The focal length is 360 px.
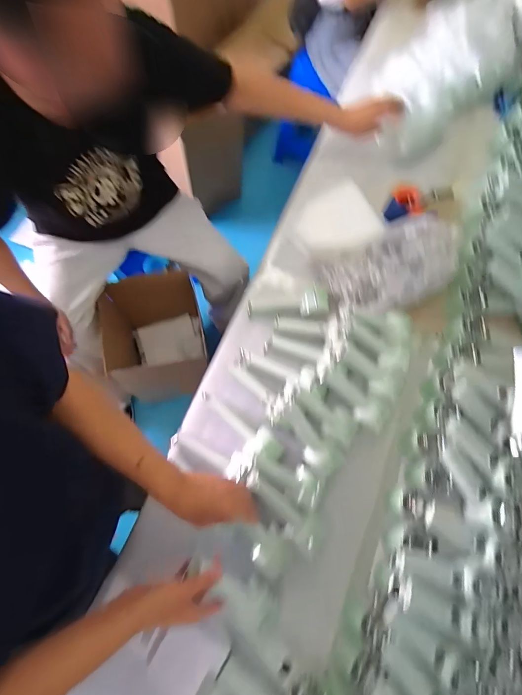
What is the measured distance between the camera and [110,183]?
33.42 inches

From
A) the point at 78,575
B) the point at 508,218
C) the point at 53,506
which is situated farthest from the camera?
the point at 508,218

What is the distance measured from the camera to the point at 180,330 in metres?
1.339

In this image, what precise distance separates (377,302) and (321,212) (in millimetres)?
265

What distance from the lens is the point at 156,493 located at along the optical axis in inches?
20.47

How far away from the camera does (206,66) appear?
2.518 ft

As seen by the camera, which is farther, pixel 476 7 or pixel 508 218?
pixel 476 7

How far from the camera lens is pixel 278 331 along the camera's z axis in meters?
0.775

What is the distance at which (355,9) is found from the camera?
1180mm

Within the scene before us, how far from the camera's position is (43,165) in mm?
735

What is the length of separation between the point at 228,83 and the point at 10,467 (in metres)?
0.868

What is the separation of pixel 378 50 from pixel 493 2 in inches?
12.41

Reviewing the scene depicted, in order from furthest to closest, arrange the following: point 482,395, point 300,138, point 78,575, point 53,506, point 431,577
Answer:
1. point 300,138
2. point 482,395
3. point 431,577
4. point 78,575
5. point 53,506

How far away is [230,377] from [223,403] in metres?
0.055

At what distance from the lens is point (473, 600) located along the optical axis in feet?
1.941

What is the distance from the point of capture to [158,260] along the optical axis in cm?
112.7

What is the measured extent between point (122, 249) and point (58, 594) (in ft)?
2.682

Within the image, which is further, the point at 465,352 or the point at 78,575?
the point at 465,352

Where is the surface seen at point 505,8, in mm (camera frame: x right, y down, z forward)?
(700, -972, 1033)

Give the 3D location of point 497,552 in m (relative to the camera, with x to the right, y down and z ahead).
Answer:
(0.400, 0.348, 0.610)

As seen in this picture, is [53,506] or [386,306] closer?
[53,506]

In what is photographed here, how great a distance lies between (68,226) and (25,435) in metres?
0.831

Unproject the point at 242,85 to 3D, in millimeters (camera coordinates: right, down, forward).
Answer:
(-45, -643, 882)
